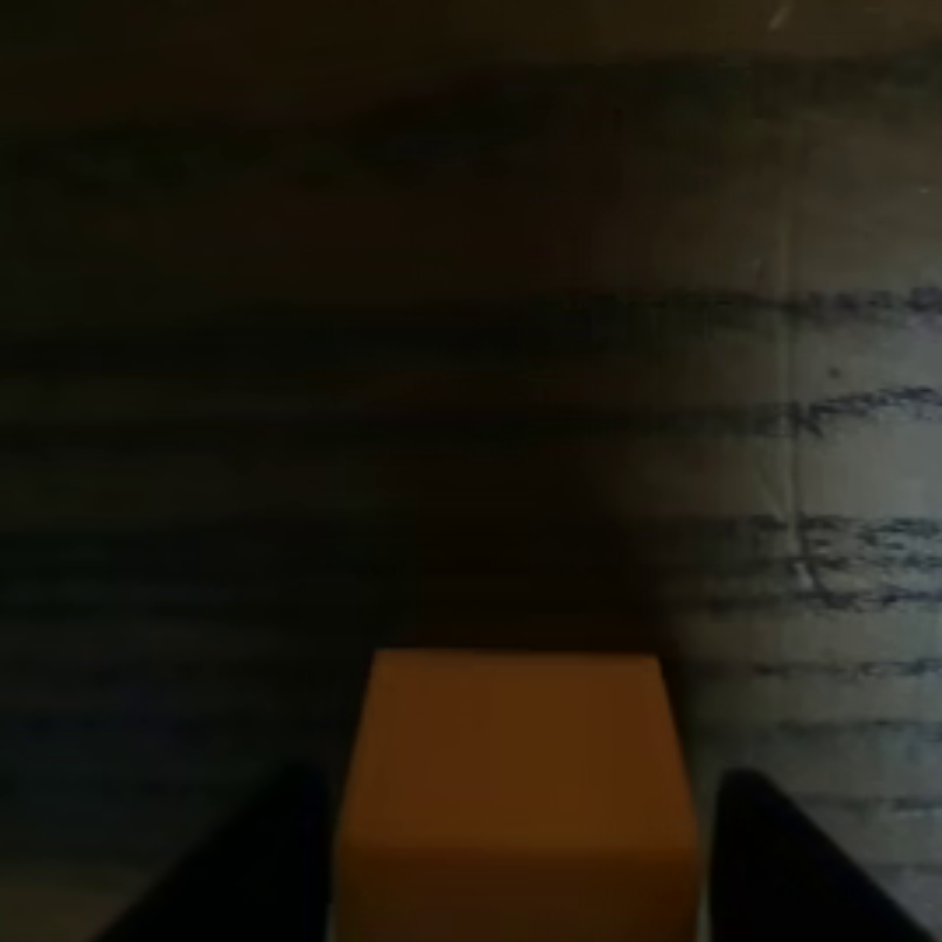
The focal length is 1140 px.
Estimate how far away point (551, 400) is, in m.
0.095
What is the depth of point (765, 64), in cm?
8.7
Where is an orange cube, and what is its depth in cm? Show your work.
Position in the image: (516, 849)
Opposite edges: (337, 847), (695, 847)
Span in the image = 695 − 337 = 358 px
Real span ≈ 2.5 cm
Distance = focal length × real span / span in the image = 1140 × 2.5 / 358 = 8.0 cm
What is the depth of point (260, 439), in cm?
9.6
